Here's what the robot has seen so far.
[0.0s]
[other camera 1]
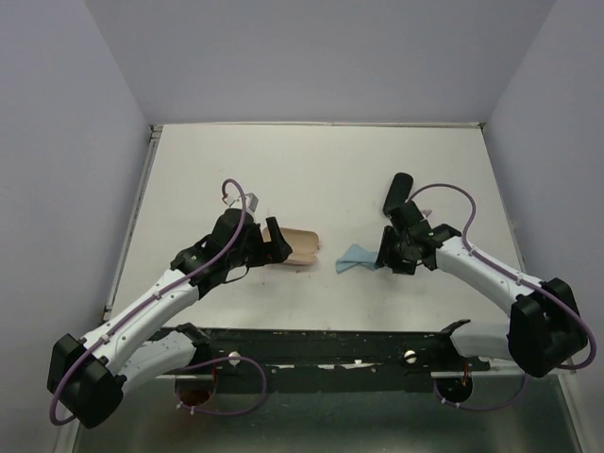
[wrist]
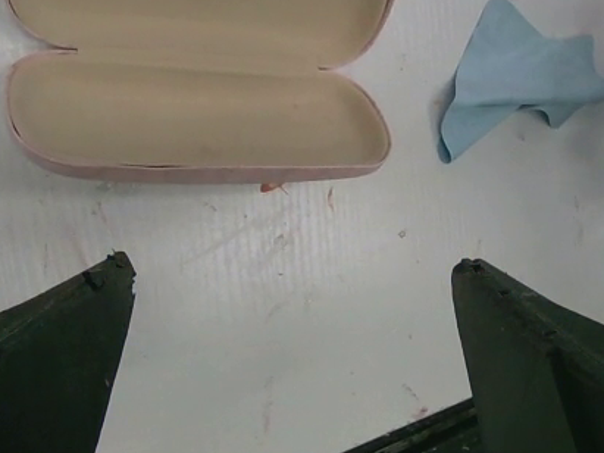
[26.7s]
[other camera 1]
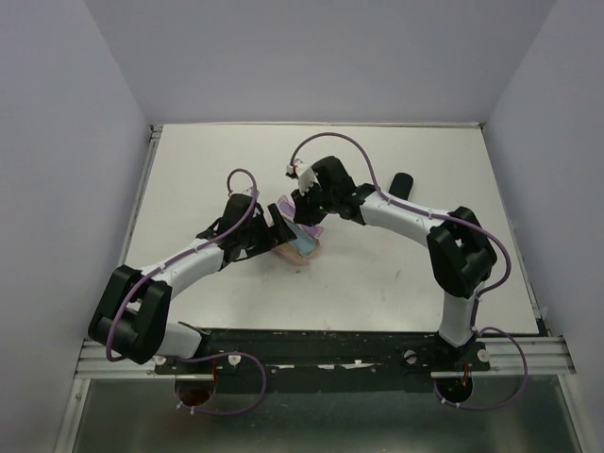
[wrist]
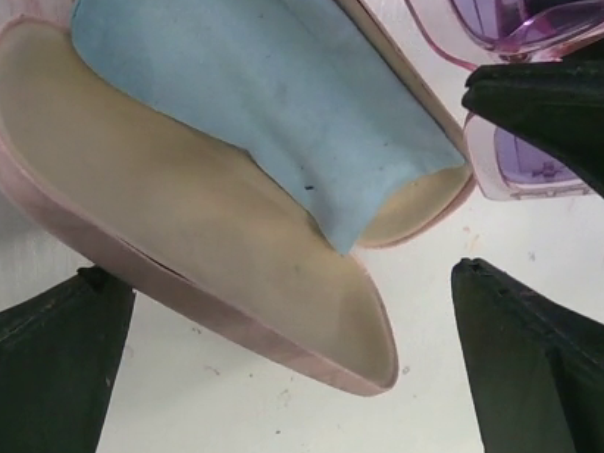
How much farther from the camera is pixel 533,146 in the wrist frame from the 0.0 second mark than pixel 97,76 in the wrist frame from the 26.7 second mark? 0.210 m
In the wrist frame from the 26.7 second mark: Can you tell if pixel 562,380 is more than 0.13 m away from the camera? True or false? false
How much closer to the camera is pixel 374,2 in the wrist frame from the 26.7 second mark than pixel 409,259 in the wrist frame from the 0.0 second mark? 0.117 m
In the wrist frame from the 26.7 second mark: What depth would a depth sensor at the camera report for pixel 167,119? approximately 0.167 m
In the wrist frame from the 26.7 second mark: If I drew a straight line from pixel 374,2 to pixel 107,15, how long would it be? approximately 0.105 m
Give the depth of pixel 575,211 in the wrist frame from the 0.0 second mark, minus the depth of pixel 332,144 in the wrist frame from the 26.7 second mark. 0.201 m
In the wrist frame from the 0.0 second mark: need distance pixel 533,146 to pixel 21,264 approximately 0.298 m
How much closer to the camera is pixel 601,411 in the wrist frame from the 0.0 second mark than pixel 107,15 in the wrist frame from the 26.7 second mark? 0.073 m
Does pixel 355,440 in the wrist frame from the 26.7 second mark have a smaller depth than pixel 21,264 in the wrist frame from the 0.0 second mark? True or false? false
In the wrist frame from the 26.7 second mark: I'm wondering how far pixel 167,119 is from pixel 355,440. approximately 0.189 m
